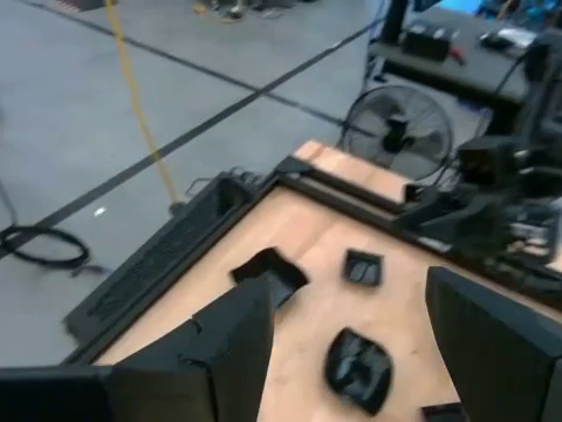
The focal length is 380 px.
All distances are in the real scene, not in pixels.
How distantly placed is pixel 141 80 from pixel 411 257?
266.4 cm

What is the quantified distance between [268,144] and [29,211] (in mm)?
1241

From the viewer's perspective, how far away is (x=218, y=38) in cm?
350.7

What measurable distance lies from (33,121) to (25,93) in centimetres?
36.2

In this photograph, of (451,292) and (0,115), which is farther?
(0,115)

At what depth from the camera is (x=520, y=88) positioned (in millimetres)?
829

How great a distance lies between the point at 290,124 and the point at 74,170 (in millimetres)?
1268

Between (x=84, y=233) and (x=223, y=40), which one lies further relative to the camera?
(x=223, y=40)

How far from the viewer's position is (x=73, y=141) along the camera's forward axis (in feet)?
7.091

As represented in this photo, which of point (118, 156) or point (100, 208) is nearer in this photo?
point (100, 208)

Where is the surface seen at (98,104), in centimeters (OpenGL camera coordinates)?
(-113.3, 66.3, -246.5)

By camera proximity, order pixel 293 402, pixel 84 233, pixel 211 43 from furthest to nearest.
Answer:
1. pixel 211 43
2. pixel 84 233
3. pixel 293 402

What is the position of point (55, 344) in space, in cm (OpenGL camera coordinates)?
(-75.0, -44.5, -131.8)

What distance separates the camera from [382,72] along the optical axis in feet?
3.181

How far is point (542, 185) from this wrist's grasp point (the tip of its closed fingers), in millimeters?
380

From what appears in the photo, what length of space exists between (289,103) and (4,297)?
78.02 inches

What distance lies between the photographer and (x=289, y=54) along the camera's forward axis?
3.375 meters

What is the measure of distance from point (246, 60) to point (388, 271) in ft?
9.736

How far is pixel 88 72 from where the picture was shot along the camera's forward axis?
9.077 ft

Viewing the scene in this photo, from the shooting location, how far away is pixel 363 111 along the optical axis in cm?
188.8

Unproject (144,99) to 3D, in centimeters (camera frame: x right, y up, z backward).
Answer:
(-89.4, 73.8, -258.2)

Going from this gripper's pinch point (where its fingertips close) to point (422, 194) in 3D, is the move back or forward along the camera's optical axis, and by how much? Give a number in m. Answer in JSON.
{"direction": "forward", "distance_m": 0.342}

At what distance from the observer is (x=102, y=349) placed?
0.468 m

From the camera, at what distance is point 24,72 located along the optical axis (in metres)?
2.675

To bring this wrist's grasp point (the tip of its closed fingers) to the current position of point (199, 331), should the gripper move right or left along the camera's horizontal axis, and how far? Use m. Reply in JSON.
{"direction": "left", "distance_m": 0.034}

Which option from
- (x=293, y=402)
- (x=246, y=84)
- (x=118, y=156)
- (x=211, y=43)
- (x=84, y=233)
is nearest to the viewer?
(x=293, y=402)

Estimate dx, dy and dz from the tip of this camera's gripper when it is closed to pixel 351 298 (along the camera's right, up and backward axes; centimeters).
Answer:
(8.6, -10.9, -44.5)
